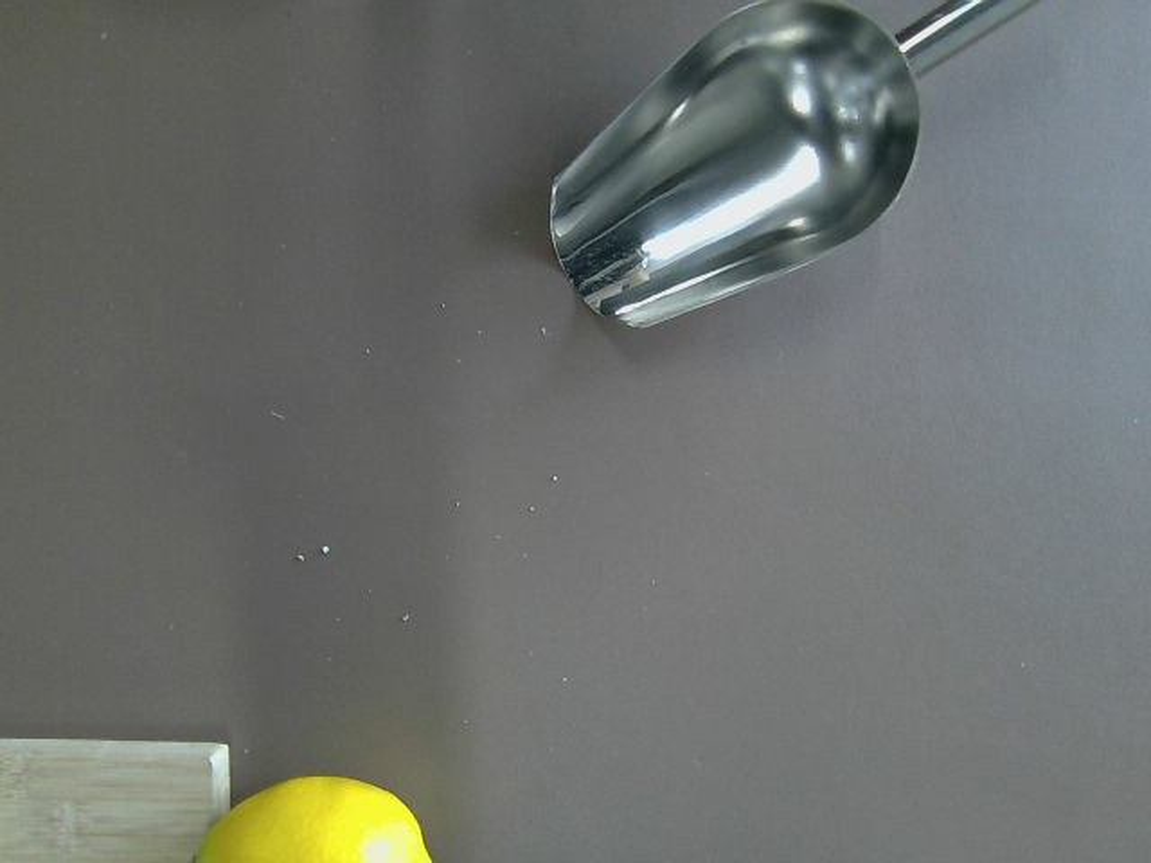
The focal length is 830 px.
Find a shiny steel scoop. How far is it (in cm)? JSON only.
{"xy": [736, 164], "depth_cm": 32.3}
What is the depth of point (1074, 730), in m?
0.361
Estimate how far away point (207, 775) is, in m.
0.351
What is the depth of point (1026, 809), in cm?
36.2
